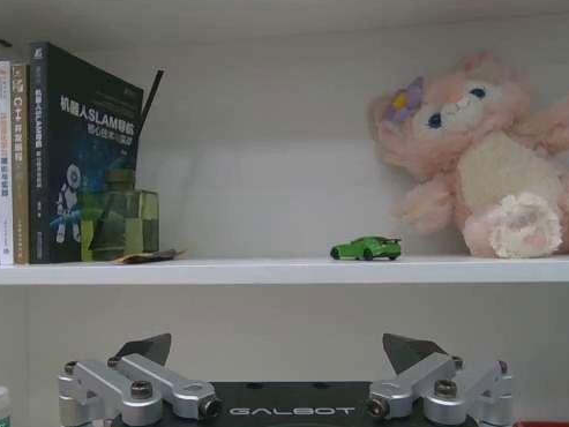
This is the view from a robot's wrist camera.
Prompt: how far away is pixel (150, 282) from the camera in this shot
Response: approximately 42.3 cm

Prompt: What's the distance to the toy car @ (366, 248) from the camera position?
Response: approximately 45.8 cm

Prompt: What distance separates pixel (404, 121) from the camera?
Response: approximately 60.0 cm

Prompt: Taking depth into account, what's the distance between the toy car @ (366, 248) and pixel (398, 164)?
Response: approximately 20.4 cm

